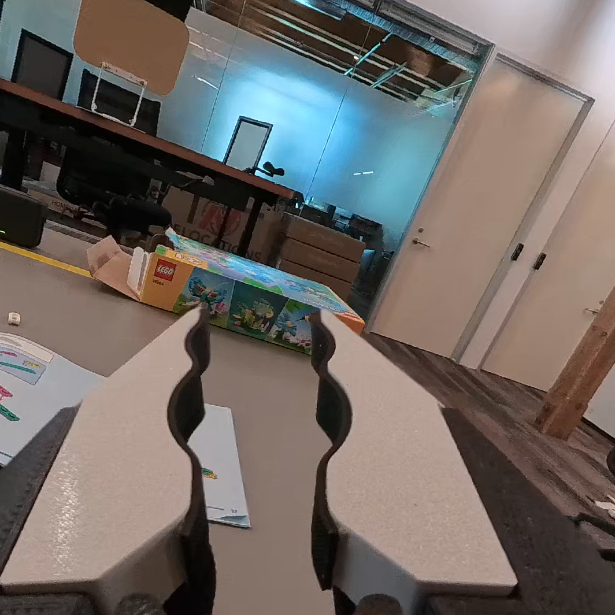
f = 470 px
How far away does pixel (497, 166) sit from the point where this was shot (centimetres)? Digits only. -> 424.9
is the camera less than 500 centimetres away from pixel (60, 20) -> Yes.
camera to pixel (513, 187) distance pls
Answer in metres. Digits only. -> 4.309
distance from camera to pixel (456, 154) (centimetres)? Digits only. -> 416.9
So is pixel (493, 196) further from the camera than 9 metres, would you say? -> No.
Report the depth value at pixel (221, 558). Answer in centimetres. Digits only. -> 20.5
